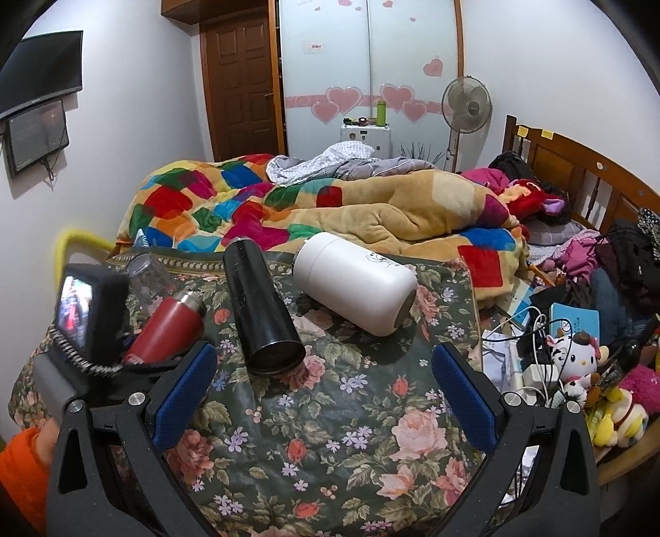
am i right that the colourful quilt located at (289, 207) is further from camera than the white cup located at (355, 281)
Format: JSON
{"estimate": true}
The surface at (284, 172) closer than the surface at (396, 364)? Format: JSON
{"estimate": false}
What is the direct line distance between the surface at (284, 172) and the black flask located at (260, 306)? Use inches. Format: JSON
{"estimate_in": 31.9}
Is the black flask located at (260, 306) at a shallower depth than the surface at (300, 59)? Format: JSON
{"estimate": true}
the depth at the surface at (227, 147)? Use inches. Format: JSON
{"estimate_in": 95.9}
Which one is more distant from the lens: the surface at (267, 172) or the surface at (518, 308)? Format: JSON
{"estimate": "surface at (267, 172)"}
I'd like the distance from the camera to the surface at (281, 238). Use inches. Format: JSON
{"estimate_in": 24.7}
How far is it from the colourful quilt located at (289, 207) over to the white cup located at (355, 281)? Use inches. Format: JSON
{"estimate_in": 21.6}
